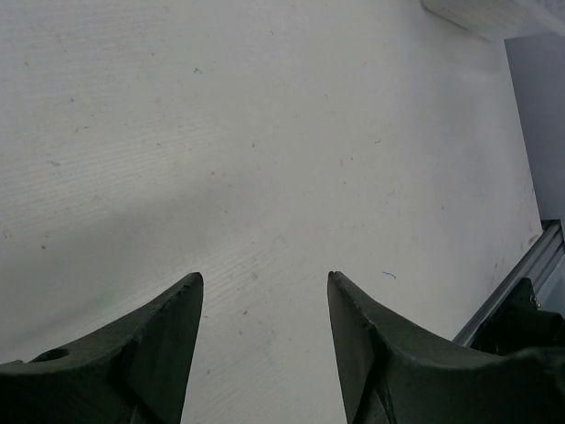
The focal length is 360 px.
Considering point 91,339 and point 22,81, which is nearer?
point 91,339

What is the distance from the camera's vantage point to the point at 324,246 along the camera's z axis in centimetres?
33.2

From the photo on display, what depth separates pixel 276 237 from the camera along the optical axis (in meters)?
0.301

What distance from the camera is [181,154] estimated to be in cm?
25.7

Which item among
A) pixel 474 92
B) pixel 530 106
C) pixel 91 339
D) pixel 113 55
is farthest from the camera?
pixel 530 106

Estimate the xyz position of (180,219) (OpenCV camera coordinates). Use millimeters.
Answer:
(-72, 5, 254)

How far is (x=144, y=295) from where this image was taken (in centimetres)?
23.6

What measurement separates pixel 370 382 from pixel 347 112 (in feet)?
1.032

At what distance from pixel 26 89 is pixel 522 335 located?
2.019 ft

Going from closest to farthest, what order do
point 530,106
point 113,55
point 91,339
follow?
point 91,339
point 113,55
point 530,106

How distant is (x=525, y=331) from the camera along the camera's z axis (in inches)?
19.33

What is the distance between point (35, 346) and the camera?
200 mm

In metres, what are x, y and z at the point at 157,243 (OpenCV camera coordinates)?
(-0.085, 0.021, 0.243)

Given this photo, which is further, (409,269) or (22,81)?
(409,269)

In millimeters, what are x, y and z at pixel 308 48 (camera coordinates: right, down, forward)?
(24, -153, 335)

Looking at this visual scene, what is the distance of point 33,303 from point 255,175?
0.172 m

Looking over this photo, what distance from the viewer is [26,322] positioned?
0.198m

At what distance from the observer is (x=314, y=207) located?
1.078 feet

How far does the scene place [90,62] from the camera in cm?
22.6

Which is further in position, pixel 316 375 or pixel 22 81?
pixel 316 375

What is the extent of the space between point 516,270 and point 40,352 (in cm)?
64.7

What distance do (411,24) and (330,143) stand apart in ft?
0.725

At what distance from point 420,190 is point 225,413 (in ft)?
1.049
